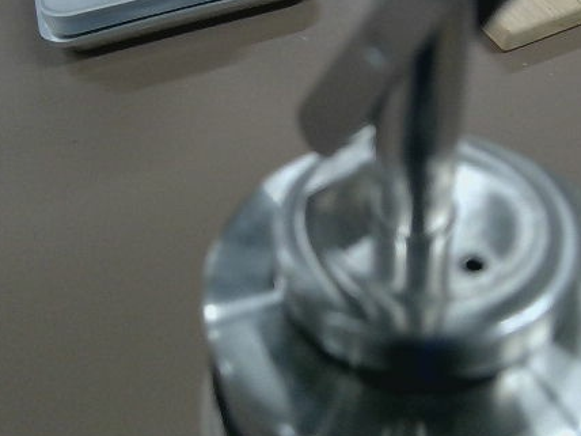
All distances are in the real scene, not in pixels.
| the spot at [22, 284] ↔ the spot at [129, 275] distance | 2.2 inches |
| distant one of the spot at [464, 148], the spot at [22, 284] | the spot at [22, 284] |
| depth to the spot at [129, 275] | 13.5 inches |
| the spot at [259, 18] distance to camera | 18.2 inches |
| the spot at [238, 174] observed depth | 14.8 inches |
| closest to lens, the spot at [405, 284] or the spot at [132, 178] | the spot at [405, 284] |
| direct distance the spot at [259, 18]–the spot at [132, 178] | 6.5 inches |
